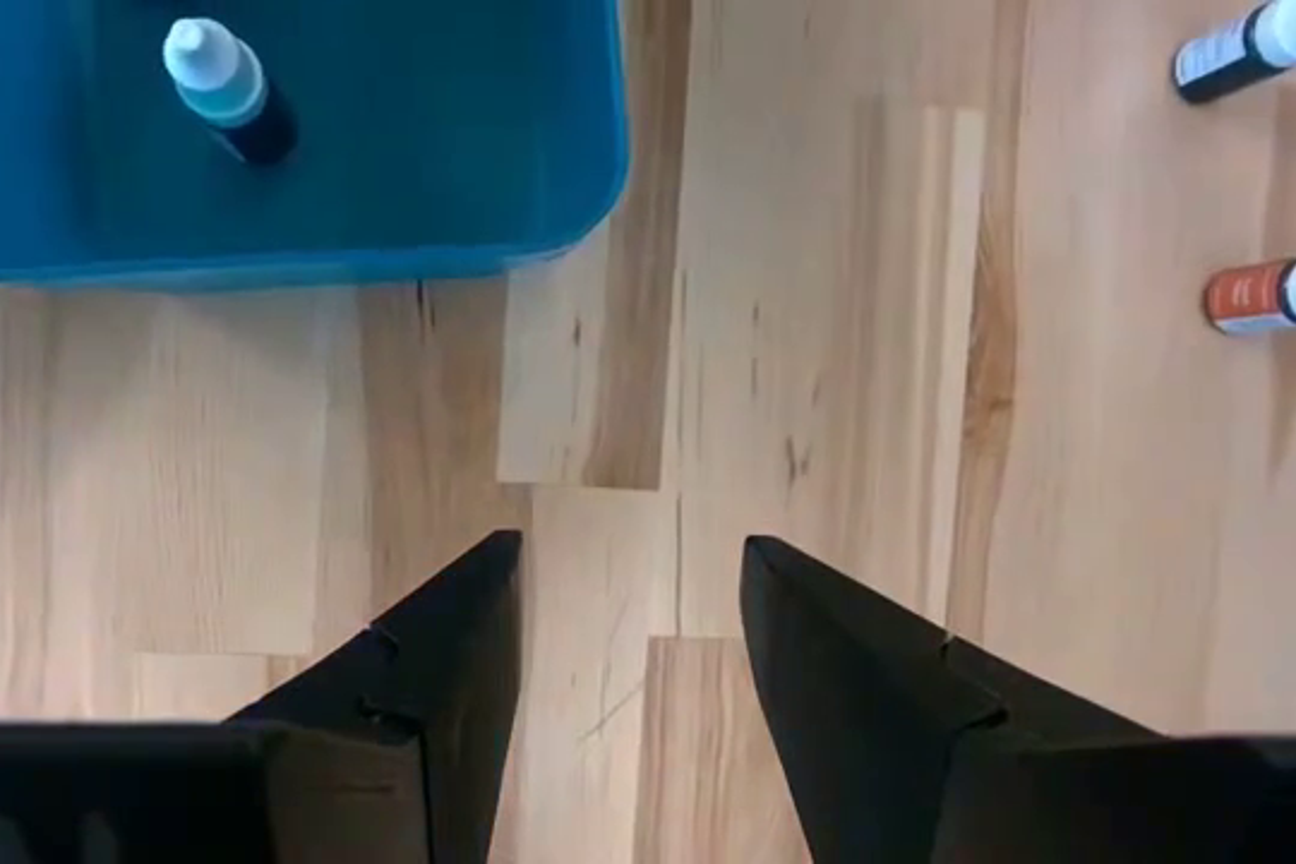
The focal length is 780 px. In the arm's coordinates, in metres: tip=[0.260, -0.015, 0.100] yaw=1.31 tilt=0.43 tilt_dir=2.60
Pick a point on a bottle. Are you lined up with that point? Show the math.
Bottle: at (1246, 58)
Going straight down, the gripper lands at: (570, 535)
Error right in the image ≈ 0.180 m
Error up in the image ≈ 0.128 m
Image right, in the arm's axes = (cos(yaw), sin(yaw)) = (cos(1.31), sin(1.31)) = (0.258, 0.966)
Image up, in the arm's axes = (-sin(yaw), cos(yaw)) = (-0.966, 0.258)
Move = error right × image right + error up × image up = 0.180 × (0.258, 0.966) + 0.128 × (-0.966, 0.258) = (-0.077, 0.207) m
Goal = tip + move = (0.260, -0.015) + (-0.077, 0.207) = (0.183, 0.192) m
Distance to move = √((-0.077)² + 0.207²) = 0.221 m
Lined up (within 0.02 m)? 0.221 ≥ 0.02, so no
